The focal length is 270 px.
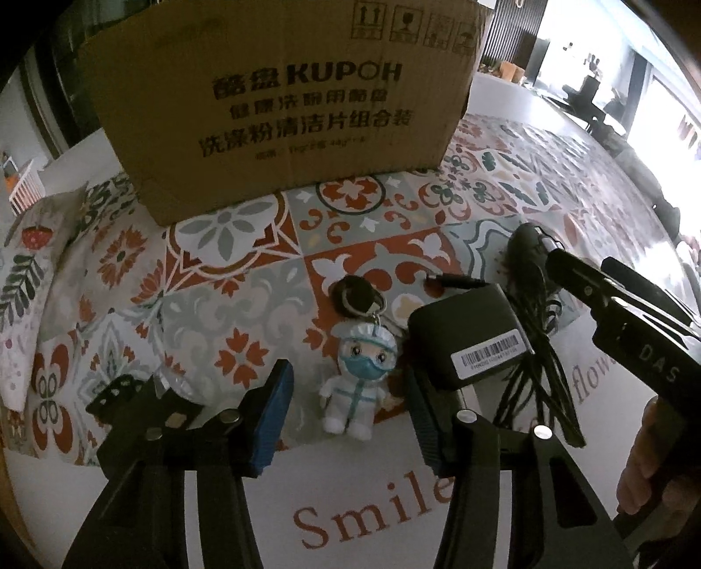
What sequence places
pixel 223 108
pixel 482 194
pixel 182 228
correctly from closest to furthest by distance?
pixel 223 108
pixel 182 228
pixel 482 194

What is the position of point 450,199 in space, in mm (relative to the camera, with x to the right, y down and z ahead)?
(78, -74, 185)

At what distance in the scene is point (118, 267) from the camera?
144 millimetres

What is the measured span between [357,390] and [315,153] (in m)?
0.141

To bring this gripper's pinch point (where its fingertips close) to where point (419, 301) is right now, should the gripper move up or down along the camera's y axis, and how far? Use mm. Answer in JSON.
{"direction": "up", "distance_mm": 33}

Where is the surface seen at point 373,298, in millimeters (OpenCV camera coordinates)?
(14, 1, 139)

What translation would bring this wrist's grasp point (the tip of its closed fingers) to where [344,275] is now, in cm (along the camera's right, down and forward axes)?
(-0.1, -4.7, 1.9)

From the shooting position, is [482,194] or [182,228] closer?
[182,228]

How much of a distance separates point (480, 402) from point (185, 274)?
18.5 cm

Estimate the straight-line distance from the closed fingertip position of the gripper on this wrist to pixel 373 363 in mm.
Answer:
29

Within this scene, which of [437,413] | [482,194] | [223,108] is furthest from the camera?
[482,194]

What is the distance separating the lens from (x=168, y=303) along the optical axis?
0.444 feet

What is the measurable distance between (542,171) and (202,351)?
375 mm

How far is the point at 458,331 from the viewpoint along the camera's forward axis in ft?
0.359

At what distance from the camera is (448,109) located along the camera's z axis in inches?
5.66

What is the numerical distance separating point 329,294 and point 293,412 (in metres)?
0.064

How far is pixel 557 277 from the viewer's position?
112mm

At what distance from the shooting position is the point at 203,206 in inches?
6.26

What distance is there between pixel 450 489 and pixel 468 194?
0.206 meters

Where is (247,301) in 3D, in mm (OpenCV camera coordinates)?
(-54, 2, 140)

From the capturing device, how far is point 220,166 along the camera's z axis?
0.447 feet

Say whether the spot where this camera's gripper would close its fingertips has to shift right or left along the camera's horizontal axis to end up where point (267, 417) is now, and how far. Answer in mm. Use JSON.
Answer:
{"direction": "left", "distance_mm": 27}

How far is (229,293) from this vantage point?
14.1cm

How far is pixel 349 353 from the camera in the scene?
10.8 centimetres

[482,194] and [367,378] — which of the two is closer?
[367,378]

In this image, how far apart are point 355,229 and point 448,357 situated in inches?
3.89

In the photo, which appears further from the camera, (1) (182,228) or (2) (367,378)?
(1) (182,228)
